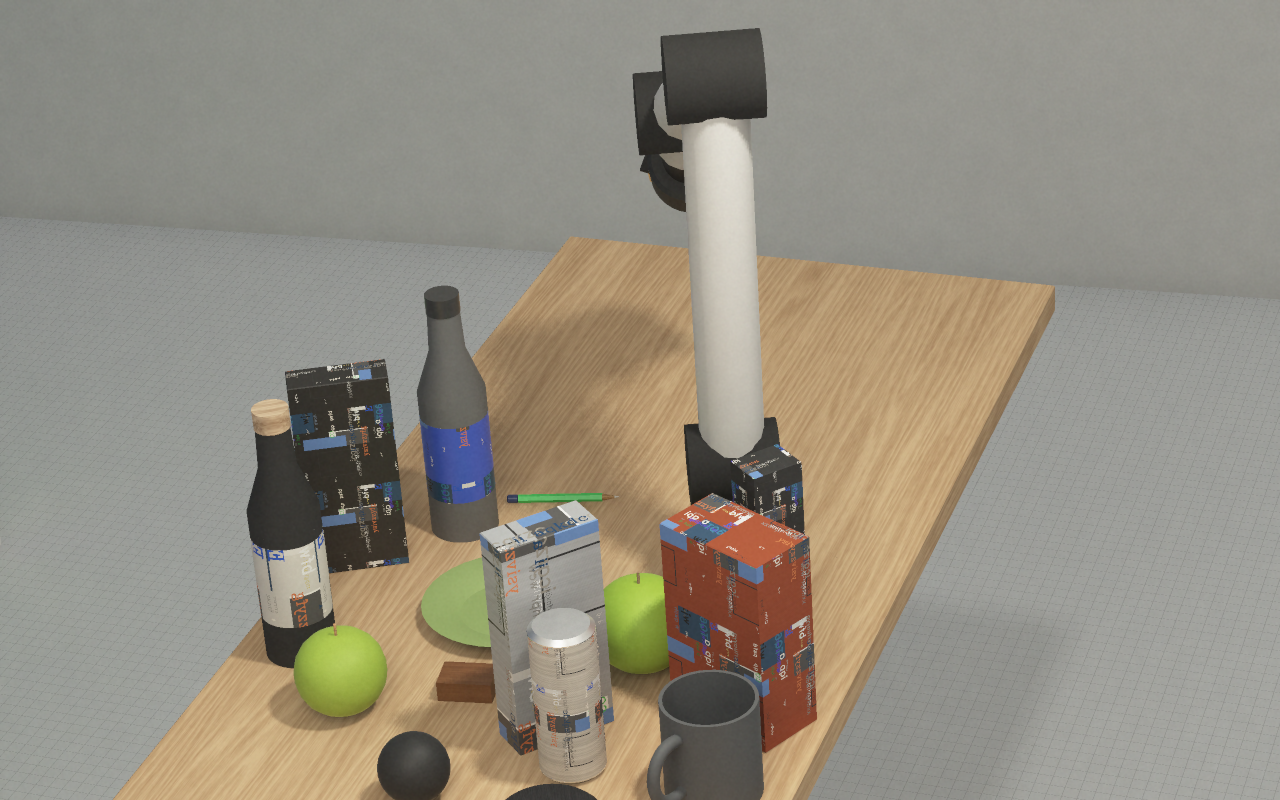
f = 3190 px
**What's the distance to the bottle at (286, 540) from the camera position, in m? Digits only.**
2.59

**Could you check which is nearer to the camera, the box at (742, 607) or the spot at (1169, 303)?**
box at (742, 607)

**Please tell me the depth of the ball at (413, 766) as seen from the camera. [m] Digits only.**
2.43

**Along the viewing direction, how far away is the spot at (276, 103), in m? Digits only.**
5.32

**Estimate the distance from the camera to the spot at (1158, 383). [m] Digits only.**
4.81

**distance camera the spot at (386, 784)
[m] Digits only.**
2.45

